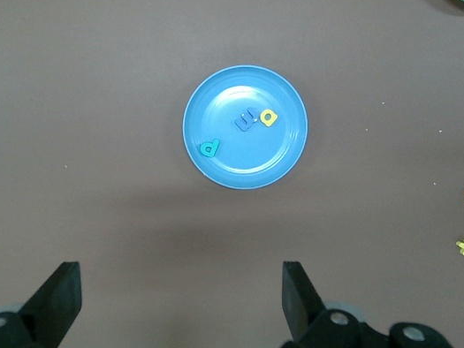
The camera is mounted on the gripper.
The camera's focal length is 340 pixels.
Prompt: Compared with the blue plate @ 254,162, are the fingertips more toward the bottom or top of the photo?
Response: The fingertips are nearer the bottom of the photo than the blue plate @ 254,162.

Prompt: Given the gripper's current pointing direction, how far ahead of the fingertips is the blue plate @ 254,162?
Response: Around 40.0cm to go.

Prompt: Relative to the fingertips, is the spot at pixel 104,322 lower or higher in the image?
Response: The spot at pixel 104,322 is lower in the image.

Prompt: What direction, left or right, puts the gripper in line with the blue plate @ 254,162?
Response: Right, judging by the image.

